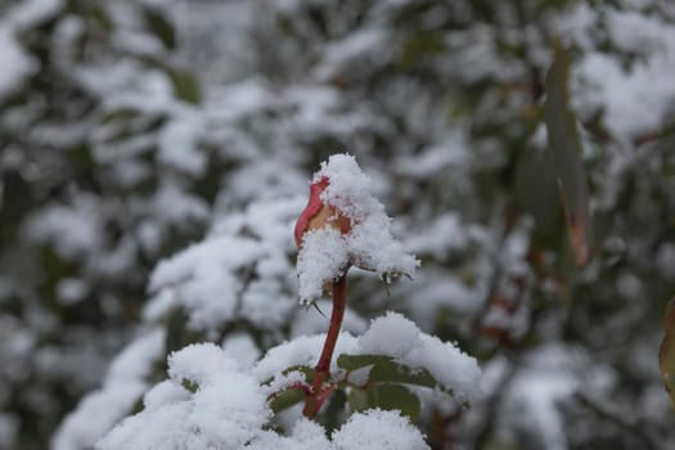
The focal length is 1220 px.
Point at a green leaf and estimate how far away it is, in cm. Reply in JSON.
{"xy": [567, 156], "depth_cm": 44.7}
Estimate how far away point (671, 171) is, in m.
0.615
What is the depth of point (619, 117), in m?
0.604
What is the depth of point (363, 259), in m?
0.348
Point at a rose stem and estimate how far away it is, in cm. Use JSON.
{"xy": [328, 346], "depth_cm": 36.0}
